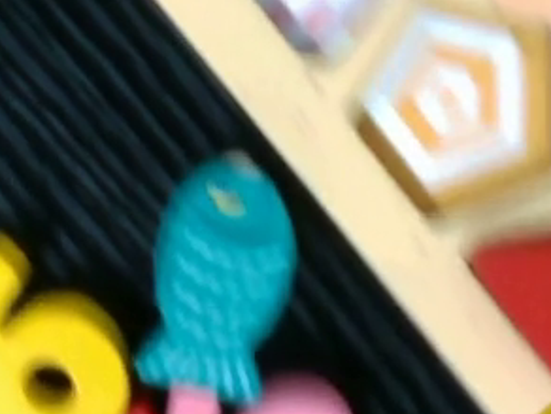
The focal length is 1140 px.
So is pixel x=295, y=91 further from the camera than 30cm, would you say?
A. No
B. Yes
A
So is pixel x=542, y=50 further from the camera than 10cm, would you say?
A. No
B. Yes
B
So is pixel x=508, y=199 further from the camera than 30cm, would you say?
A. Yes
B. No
B
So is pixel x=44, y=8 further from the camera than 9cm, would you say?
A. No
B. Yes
B
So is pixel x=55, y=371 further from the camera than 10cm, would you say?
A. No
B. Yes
B
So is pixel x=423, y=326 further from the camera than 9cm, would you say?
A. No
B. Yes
B
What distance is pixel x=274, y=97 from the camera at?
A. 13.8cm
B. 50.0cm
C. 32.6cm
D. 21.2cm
D
